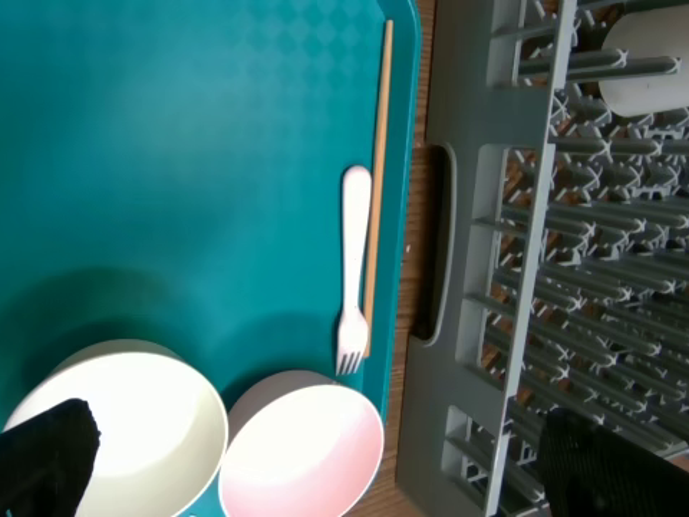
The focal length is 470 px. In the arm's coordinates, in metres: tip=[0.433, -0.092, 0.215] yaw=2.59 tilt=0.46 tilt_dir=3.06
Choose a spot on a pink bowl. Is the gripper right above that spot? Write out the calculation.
Pink bowl: at (305, 445)
Spot straight below the gripper: (174, 232)
Error right in the picture ≈ 0.086 m
Error up in the picture ≈ -0.176 m
Picture right, in the arm's axes = (cos(yaw), sin(yaw)) = (cos(2.59), sin(2.59)) = (-0.852, 0.524)
Picture up, in the arm's axes = (-sin(yaw), cos(yaw)) = (-0.524, -0.852)
Move = error right × picture right + error up × picture up = 0.086 × (-0.852, 0.524) + (-0.176) × (-0.524, -0.852) = (0.019, 0.195) m
Target = tip + move = (0.433, -0.092) + (0.019, 0.195) = (0.452, 0.103) m
Distance to move = √(0.019² + 0.195²) = 0.196 m
Lined up (within 0.02 m)? 0.196 ≥ 0.02, so no
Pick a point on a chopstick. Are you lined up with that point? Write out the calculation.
Chopstick: at (381, 129)
Spot straight below the gripper: (174, 232)
Error right in the picture ≈ 0.140 m
Error up in the picture ≈ 0.063 m
Picture right, in the arm's axes = (cos(yaw), sin(yaw)) = (cos(2.59), sin(2.59)) = (-0.852, 0.524)
Picture up, in the arm's axes = (-sin(yaw), cos(yaw)) = (-0.524, -0.852)
Move = error right × picture right + error up × picture up = 0.140 × (-0.852, 0.524) + 0.063 × (-0.524, -0.852) = (-0.152, 0.020) m
Target = tip + move = (0.433, -0.092) + (-0.152, 0.020) = (0.281, -0.072) m
Distance to move = √((-0.152)² + 0.020²) = 0.153 m
Lined up (within 0.02 m)? 0.153 ≥ 0.02, so no
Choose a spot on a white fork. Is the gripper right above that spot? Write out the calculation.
White fork: at (352, 266)
Spot straight below the gripper: (174, 232)
Error right in the picture ≈ 0.120 m
Error up in the picture ≈ -0.033 m
Picture right, in the arm's axes = (cos(yaw), sin(yaw)) = (cos(2.59), sin(2.59)) = (-0.852, 0.524)
Picture up, in the arm's axes = (-sin(yaw), cos(yaw)) = (-0.524, -0.852)
Move = error right × picture right + error up × picture up = 0.120 × (-0.852, 0.524) + (-0.033) × (-0.524, -0.852) = (-0.085, 0.091) m
Target = tip + move = (0.433, -0.092) + (-0.085, 0.091) = (0.348, -0.001) m
Distance to move = √((-0.085)² + 0.091²) = 0.125 m
Lined up (within 0.02 m)? 0.125 ≥ 0.02, so no
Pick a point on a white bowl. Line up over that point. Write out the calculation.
White bowl: at (131, 422)
Spot straight below the gripper: (174, 232)
Error right in the picture ≈ -0.037 m
Error up in the picture ≈ -0.124 m
Picture right, in the arm's axes = (cos(yaw), sin(yaw)) = (cos(2.59), sin(2.59)) = (-0.852, 0.524)
Picture up, in the arm's axes = (-sin(yaw), cos(yaw)) = (-0.524, -0.852)
Move = error right × picture right + error up × picture up = -0.037 × (-0.852, 0.524) + (-0.124) × (-0.524, -0.852) = (0.097, 0.086) m
Target = tip + move = (0.433, -0.092) + (0.097, 0.086) = (0.530, -0.006) m
Distance to move = √(0.097² + 0.086²) = 0.130 m
Already lined up (within 0.02 m)? 0.130 ≥ 0.02, so no
